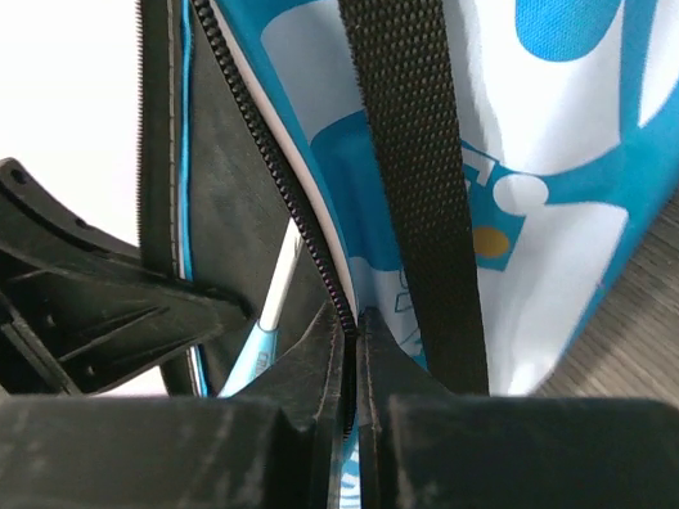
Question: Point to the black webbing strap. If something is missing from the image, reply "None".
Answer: [403, 138]

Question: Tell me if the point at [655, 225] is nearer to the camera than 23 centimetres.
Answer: yes

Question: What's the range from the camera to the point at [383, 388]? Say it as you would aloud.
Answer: eight centimetres

